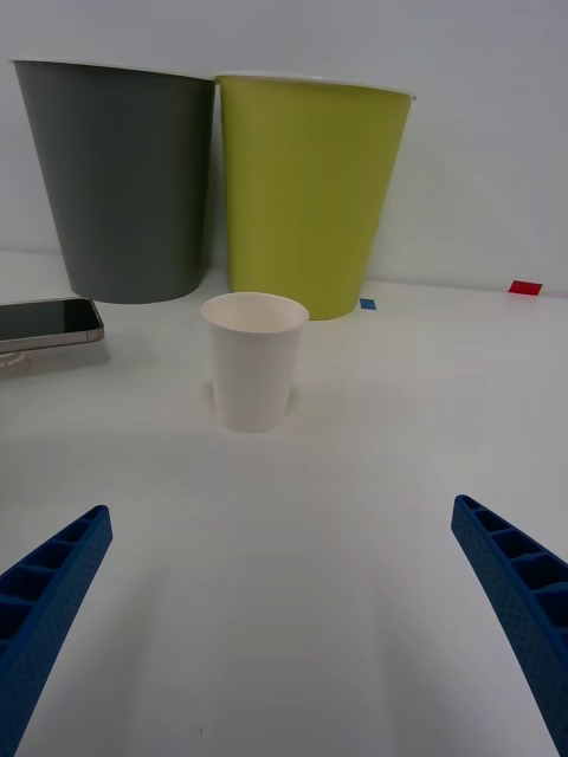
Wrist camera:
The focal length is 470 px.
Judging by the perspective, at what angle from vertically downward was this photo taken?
61 deg
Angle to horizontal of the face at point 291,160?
81 deg
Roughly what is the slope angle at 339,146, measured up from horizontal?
80 deg
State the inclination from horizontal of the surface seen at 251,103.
83 deg
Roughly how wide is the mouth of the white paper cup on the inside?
6.5 centimeters
